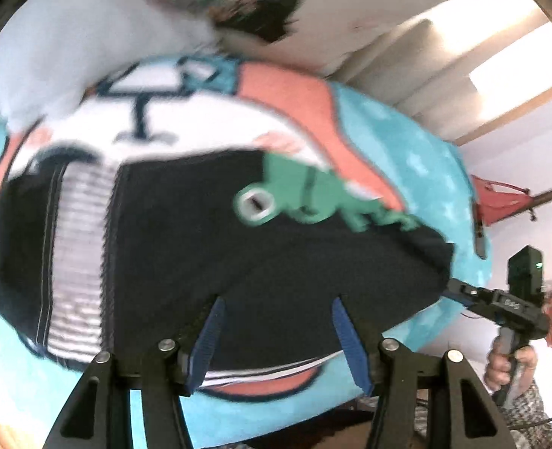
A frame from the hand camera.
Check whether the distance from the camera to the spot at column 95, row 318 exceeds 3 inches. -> Yep
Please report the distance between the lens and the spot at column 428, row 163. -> Maybe 14 inches.
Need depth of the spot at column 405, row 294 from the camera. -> About 8 inches from the camera.
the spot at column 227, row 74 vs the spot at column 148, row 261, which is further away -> My answer is the spot at column 227, row 74.
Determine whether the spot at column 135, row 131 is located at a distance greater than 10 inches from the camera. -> Nope
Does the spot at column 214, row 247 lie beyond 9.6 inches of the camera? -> Nope
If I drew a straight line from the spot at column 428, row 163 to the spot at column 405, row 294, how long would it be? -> That's roughly 11 inches.
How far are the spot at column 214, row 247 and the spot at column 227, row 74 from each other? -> Approximately 7 inches.
